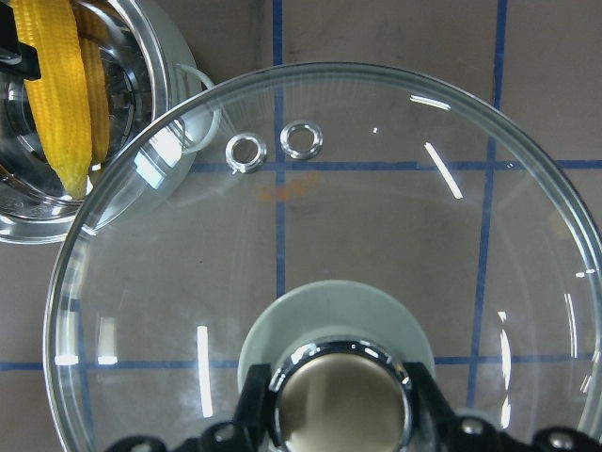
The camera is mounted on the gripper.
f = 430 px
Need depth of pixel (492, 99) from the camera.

approximately 0.473 meters

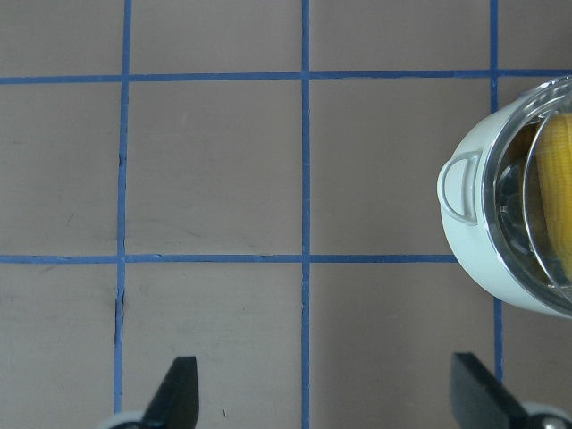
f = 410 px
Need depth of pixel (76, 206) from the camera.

approximately 0.544 meters

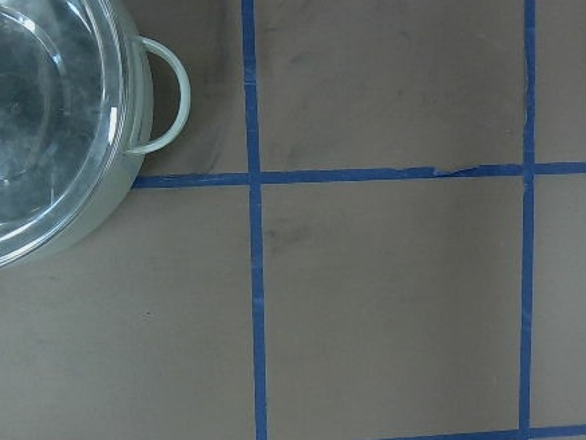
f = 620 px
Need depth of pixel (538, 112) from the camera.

approximately 0.536 meters

